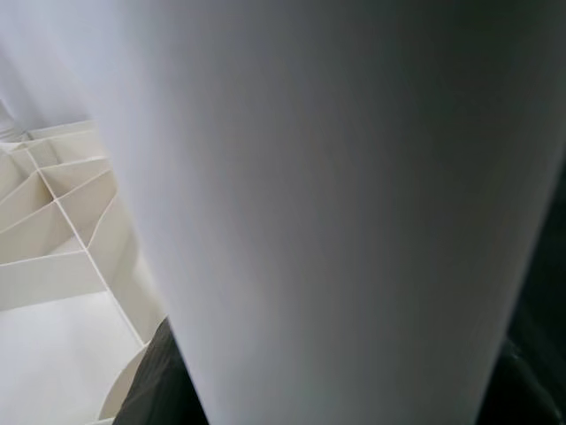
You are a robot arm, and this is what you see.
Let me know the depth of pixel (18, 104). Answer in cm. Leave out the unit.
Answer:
48.4
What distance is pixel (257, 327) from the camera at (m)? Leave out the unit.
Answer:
0.058
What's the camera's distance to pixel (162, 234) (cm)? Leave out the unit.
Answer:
5.9
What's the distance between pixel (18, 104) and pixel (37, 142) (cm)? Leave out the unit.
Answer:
5.2
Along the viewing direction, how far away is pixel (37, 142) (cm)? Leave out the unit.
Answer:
50.0
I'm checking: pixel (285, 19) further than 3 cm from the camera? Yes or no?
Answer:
yes
